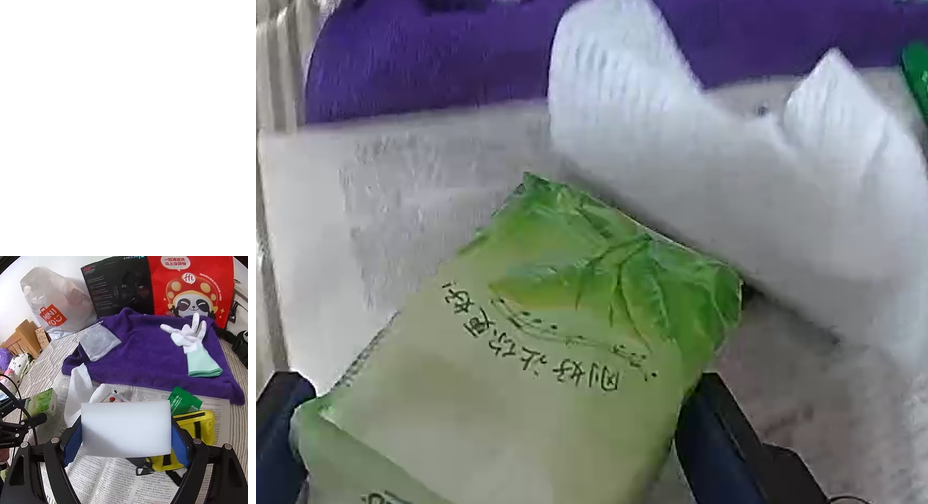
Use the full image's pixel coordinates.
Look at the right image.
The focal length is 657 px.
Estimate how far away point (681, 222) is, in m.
0.171
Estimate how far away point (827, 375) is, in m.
0.166
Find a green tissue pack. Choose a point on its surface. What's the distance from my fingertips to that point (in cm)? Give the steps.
Where the fingertips would meet: at (494, 384), depth ≈ 13.1 cm
Green tissue pack: at (523, 414), depth ≈ 9.4 cm
Ahead = object depth - fingertip depth = 9.4 - 13.1 = -3.7 cm
Right of the fingertips ≈ 0.4 cm
Down from the fingertips ≈ -0.5 cm
Total distance = √(ahead² + right² + down²) = √((-3.7)² + 0.4² + (-0.5)²) = 3.8 cm
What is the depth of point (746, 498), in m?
0.080
